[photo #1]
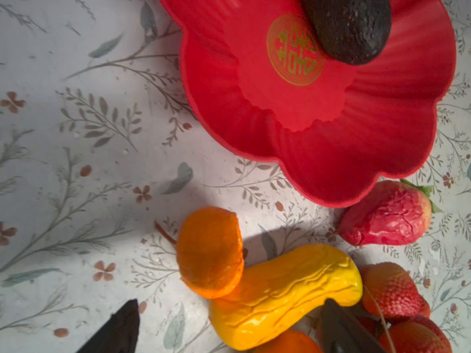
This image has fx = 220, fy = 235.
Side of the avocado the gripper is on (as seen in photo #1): left
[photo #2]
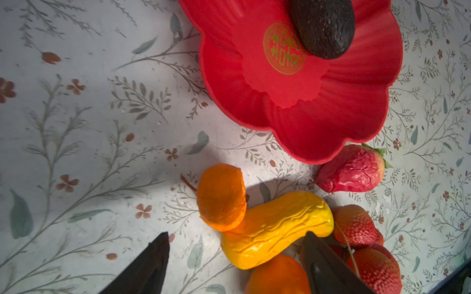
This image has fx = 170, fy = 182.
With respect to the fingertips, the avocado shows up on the right side of the frame.
